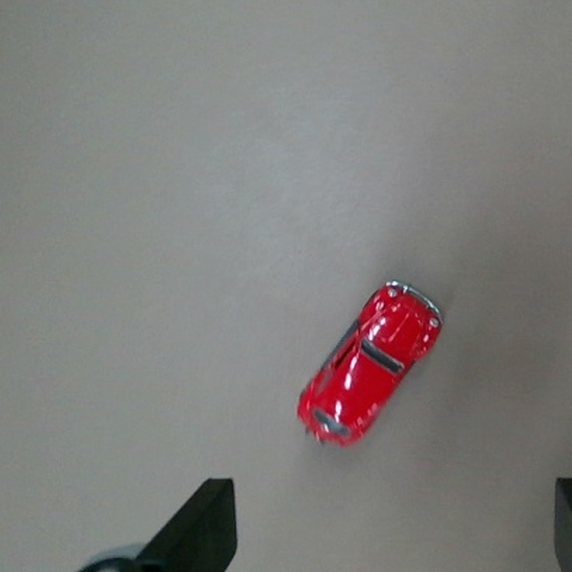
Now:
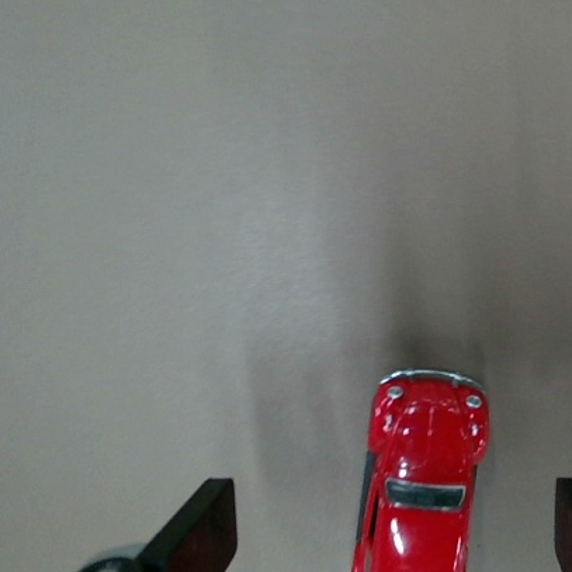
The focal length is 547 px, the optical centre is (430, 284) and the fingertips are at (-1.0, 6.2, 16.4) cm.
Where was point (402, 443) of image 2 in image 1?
[381, 323]
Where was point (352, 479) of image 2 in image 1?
[339, 328]
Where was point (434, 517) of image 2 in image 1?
[379, 372]
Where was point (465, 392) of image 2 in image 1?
[431, 315]
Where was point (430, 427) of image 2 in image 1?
[401, 324]
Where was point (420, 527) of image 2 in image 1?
[367, 374]
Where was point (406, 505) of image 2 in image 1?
[368, 357]
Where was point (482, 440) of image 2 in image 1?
[426, 348]
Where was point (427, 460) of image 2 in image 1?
[391, 339]
